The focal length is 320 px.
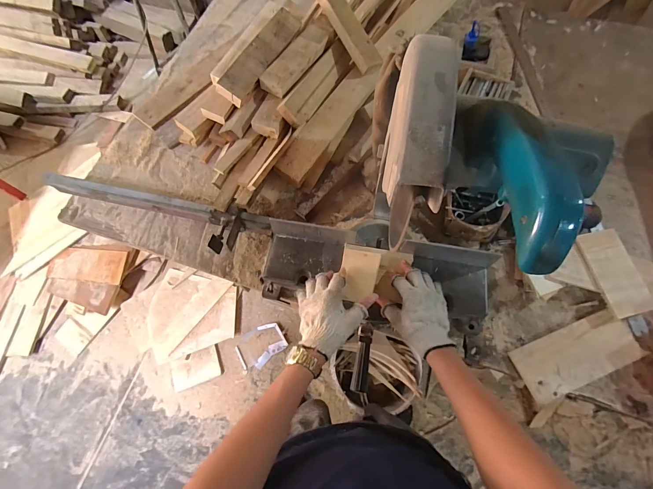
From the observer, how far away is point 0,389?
1.295 m

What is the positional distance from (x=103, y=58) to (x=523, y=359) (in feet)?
7.224

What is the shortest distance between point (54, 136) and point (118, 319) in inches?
38.49

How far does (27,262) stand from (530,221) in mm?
1851

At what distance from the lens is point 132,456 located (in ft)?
3.954

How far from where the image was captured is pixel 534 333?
2.097 feet

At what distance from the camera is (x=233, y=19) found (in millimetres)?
964

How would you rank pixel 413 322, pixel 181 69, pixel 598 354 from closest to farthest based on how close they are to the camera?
pixel 413 322 → pixel 598 354 → pixel 181 69

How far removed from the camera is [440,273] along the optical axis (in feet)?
2.116

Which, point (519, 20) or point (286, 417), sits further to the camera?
point (519, 20)

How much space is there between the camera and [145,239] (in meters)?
0.738

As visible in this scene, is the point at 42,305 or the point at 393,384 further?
the point at 42,305

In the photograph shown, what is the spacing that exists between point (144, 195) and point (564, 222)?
0.742 metres

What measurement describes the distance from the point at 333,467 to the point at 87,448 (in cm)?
133.4

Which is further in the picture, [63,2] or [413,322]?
[63,2]

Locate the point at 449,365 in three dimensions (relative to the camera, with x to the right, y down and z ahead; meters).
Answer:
(0.182, 0.179, 0.478)

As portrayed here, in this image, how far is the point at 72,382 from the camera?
130.2cm

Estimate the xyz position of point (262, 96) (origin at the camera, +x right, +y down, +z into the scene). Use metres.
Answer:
(-0.144, -0.331, 0.722)

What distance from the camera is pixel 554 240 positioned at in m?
0.218

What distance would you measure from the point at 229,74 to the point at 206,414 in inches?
47.25

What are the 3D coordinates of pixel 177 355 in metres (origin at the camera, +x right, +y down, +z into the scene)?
(-0.588, 0.439, 1.279)

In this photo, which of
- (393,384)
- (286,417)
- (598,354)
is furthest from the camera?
(393,384)

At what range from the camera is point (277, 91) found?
70.1cm
